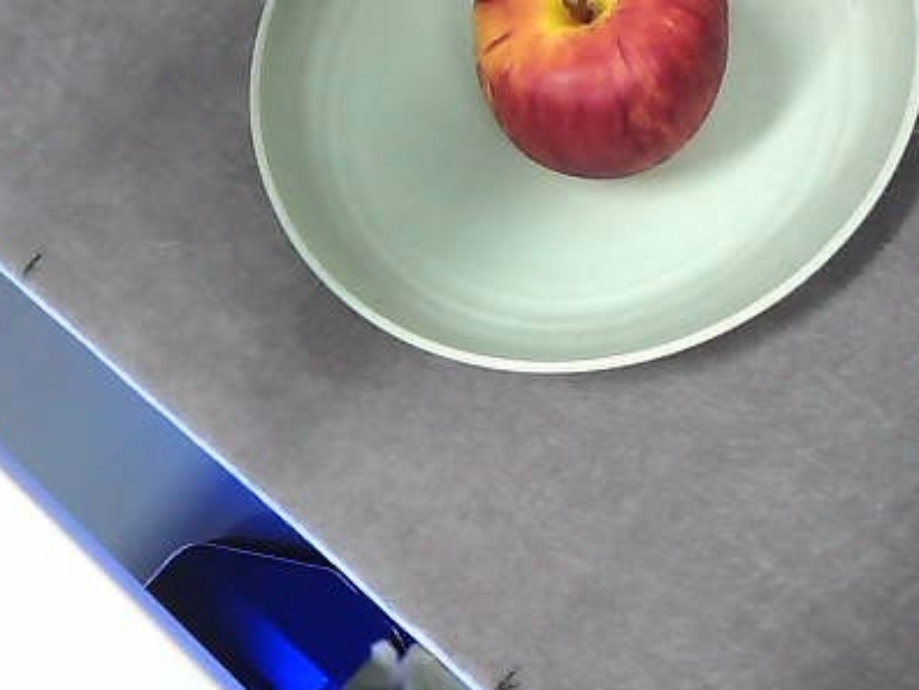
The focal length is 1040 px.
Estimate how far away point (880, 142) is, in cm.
29.6
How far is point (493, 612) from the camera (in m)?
0.32
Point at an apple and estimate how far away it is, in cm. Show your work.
Position in the image: (602, 19)
Opposite edges: (476, 52), (725, 52)
Apparent size = 725 - 476 = 249 px
Real size ≈ 6.6 cm
Distance from the camera = focal length · real size / apparent size = 1040 · 6.6 / 249 = 27.6 cm
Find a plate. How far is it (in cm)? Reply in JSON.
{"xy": [493, 261], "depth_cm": 33.5}
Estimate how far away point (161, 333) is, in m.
0.36
